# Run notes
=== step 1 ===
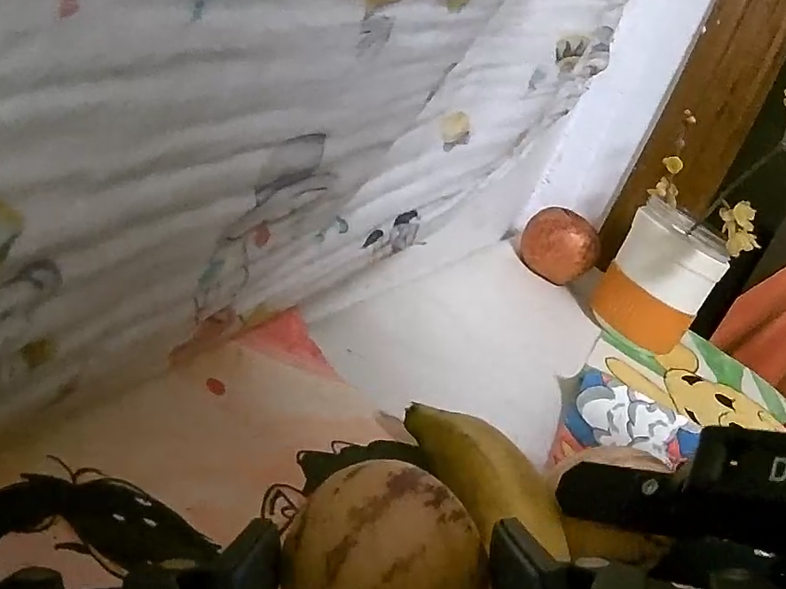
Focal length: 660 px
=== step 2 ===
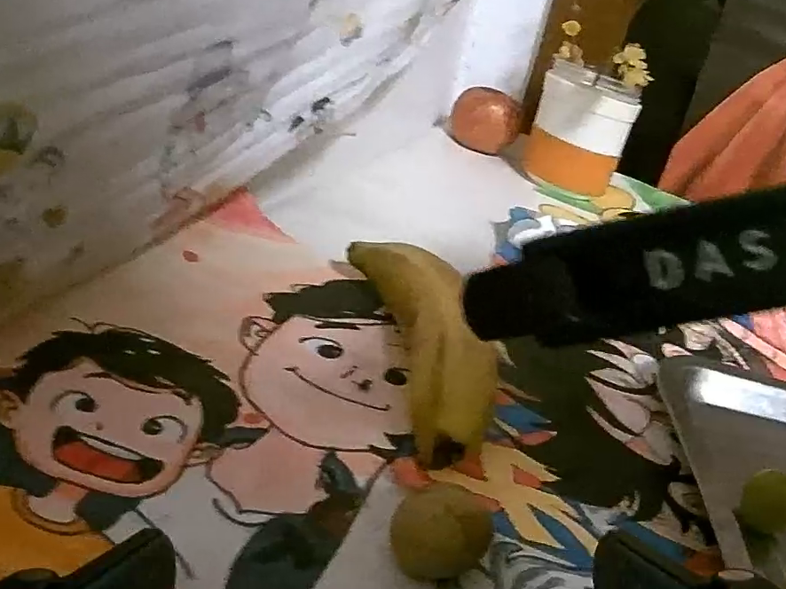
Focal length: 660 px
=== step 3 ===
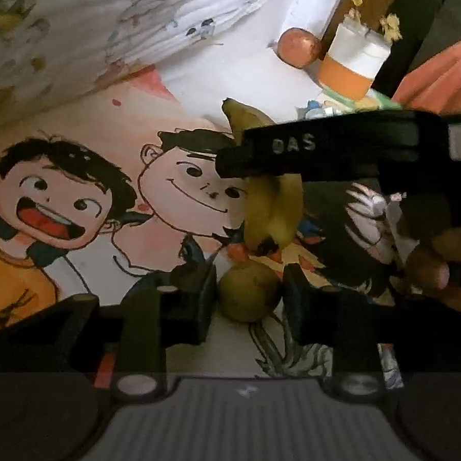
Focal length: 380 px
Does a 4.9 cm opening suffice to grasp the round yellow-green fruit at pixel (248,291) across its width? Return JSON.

{"result": true}

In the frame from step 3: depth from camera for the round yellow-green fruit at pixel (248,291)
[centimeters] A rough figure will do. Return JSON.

{"result_cm": 14}

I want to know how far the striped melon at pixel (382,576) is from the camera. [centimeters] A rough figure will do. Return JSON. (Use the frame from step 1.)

{"result_cm": 13}

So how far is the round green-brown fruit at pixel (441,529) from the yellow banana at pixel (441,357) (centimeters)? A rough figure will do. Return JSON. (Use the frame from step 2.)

{"result_cm": 6}

